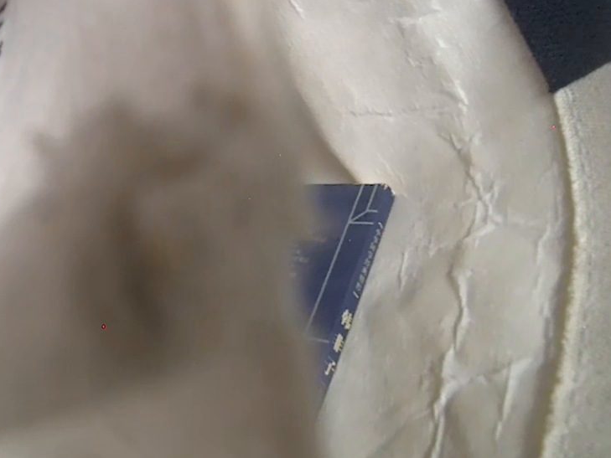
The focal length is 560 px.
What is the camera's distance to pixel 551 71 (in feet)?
0.534

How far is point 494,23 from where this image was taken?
0.573 feet

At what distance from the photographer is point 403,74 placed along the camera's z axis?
201mm

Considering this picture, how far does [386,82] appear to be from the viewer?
0.207 meters

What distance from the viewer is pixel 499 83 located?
179mm

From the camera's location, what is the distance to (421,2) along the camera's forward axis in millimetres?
183

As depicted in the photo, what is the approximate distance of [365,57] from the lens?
205 millimetres

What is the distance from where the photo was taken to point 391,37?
0.644ft

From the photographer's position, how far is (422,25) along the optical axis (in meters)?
0.187
